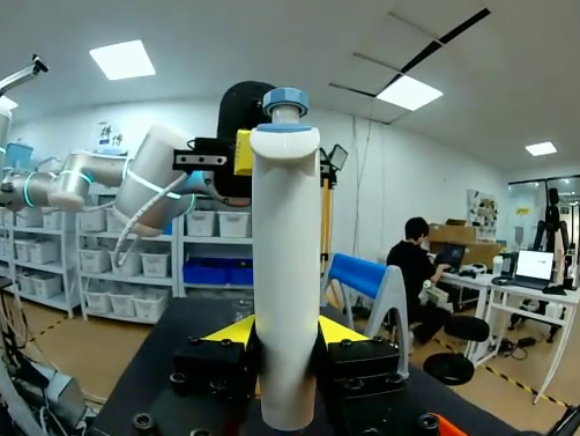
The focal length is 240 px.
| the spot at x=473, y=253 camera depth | 256 cm |
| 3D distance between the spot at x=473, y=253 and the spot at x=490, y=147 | 219 cm |
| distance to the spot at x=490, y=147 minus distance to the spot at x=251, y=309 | 241 cm |
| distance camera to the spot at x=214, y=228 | 225 cm |
